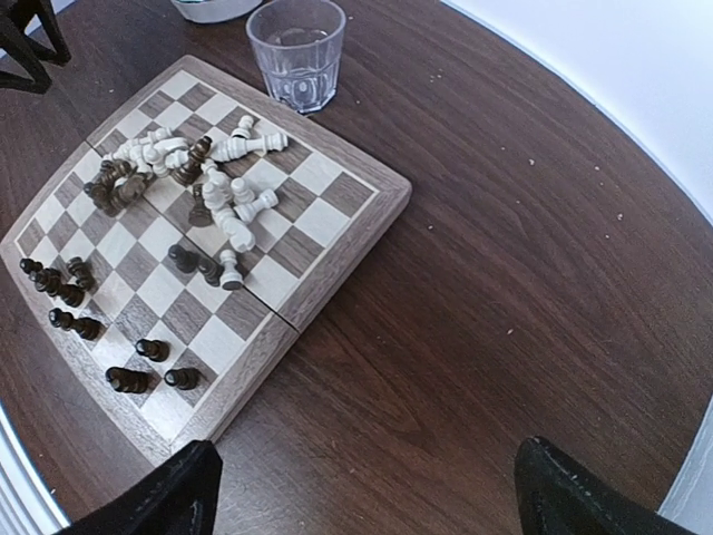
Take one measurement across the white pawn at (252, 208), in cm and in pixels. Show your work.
Physical size ≈ 3.0 cm
Edges: (240, 216), (276, 195)
Size in pixels = √((276 - 240)² + (216 - 195)²) = 42 px
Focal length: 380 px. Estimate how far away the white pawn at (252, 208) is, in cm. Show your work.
Distance from the camera = focal length · physical size / size in pixels = 380 · 3.0 / 42 = 27.1 cm
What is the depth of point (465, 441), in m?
0.252
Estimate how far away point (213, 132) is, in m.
0.300
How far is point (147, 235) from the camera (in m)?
0.264
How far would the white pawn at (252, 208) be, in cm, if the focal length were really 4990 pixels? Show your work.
Distance from the camera = focal length · physical size / size in pixels = 4990 · 3.0 / 42 = 356.4 cm
